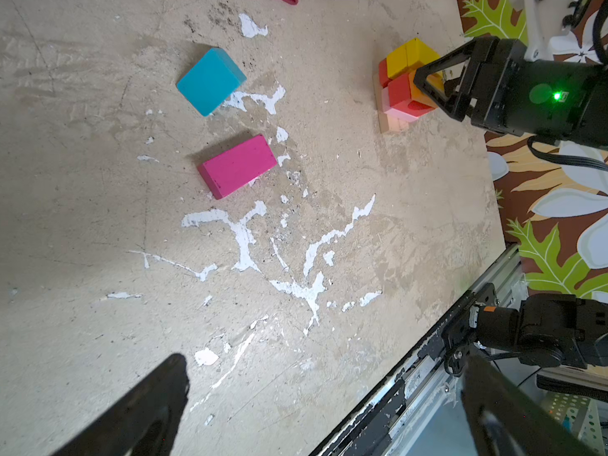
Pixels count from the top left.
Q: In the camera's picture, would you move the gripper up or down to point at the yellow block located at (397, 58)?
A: up
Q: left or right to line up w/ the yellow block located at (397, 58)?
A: right
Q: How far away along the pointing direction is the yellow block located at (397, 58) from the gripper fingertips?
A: 0.321 m
